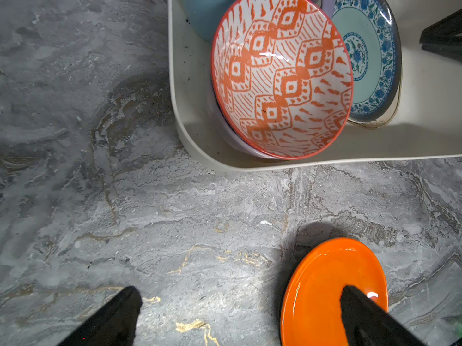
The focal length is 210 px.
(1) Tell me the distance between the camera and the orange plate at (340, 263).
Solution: 25.5 cm.
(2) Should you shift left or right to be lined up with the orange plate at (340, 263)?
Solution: Right.
